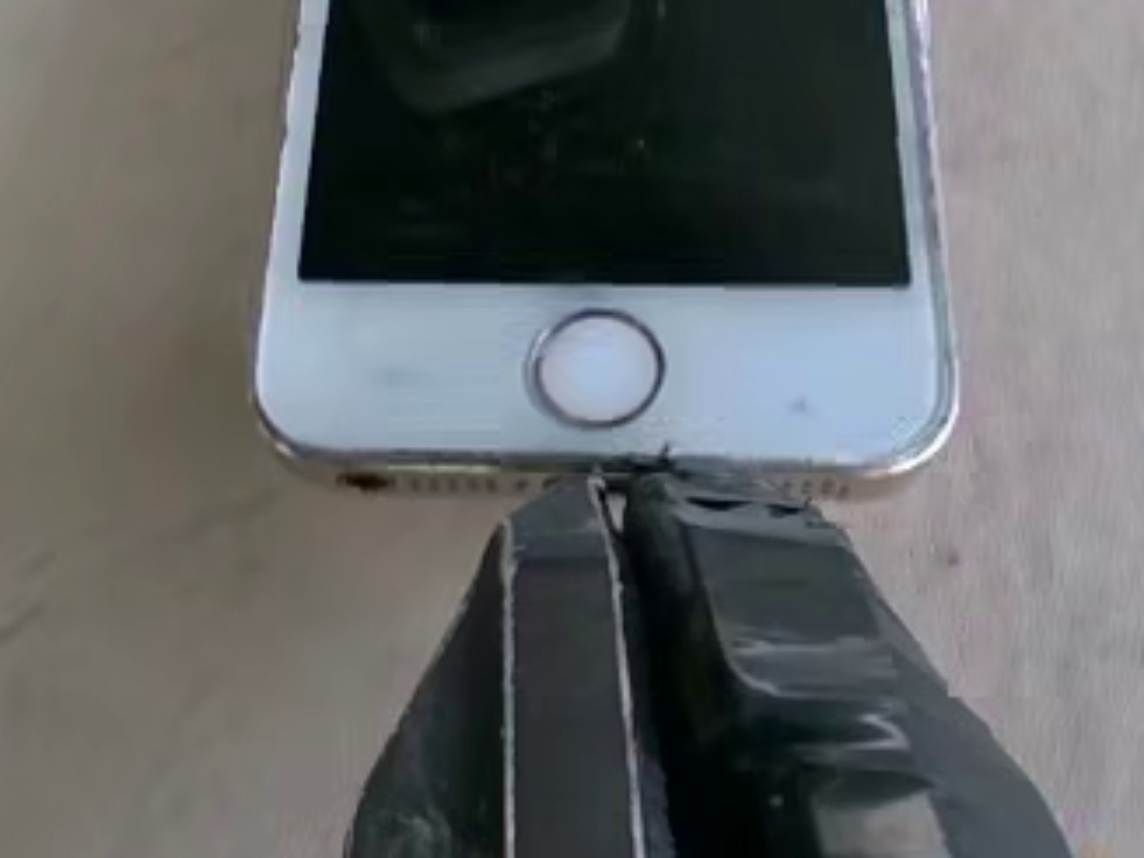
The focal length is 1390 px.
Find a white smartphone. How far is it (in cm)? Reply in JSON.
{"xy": [606, 204], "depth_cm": 11.8}
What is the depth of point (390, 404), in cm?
11.4
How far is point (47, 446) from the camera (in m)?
0.135
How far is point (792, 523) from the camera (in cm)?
8.6
